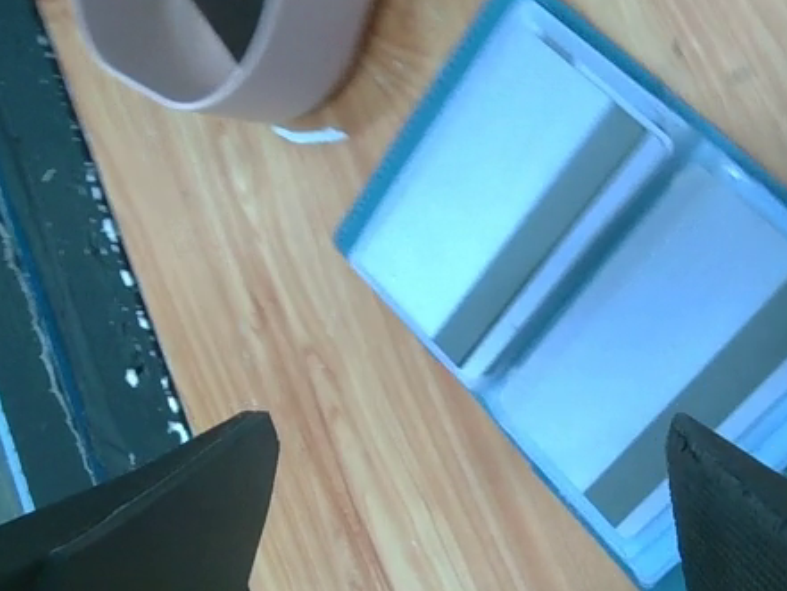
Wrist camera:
Sideways, where's the card holder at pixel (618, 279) compared to the fingertips? Measure in cm.

right: 3.8 cm

What advance is still needed to bring the fingertips level with the card holder? Measure in cm.

5.9 cm

